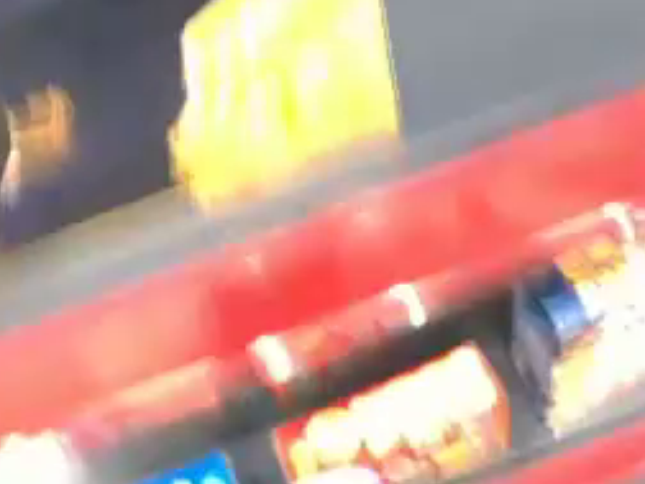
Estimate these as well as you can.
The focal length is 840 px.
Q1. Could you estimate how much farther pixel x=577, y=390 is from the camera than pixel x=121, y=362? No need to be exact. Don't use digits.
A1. Two hundred ninety-two millimetres.

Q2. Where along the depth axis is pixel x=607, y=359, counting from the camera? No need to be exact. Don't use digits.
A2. Five hundred fifty-two millimetres.

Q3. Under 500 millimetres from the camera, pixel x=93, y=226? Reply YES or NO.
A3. YES.

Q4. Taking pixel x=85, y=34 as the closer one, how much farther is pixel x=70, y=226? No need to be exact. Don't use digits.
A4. Fifty-eight millimetres.

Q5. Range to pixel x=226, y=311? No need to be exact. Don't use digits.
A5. Two hundred seventy-one millimetres.

